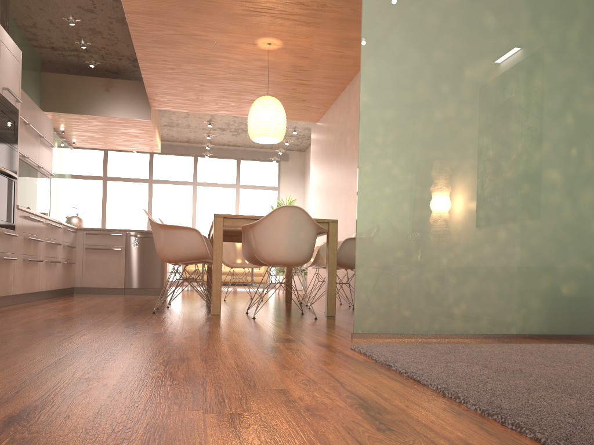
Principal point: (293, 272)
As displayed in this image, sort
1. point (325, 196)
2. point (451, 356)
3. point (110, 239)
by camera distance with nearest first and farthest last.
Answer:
point (451, 356)
point (110, 239)
point (325, 196)

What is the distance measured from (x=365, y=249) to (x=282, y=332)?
681 millimetres

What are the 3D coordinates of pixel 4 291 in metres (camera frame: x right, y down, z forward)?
(-2.45, 0.17, 4.34)

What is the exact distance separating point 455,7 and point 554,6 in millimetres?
641

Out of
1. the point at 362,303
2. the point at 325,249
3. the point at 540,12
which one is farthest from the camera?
the point at 325,249

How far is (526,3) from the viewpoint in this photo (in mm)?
2999

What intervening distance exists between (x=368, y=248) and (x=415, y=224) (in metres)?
0.31

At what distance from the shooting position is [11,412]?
1191 mm

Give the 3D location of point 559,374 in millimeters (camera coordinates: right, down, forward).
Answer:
(914, 352, 1758)

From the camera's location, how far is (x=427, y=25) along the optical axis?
2.88m

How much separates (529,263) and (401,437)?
227 cm

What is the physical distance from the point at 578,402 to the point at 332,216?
5.92 m

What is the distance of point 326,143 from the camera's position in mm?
7622

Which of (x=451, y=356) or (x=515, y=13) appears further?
(x=515, y=13)

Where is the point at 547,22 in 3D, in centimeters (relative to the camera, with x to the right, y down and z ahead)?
(151, -148, 303)

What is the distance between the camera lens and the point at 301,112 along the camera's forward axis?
25.3 ft

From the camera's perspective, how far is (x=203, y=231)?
12228mm

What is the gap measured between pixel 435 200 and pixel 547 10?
1342 millimetres

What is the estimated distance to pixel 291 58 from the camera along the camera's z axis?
5.81 m

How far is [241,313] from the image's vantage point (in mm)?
4303

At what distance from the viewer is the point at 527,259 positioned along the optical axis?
3000 millimetres

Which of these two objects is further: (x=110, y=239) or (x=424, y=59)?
(x=110, y=239)
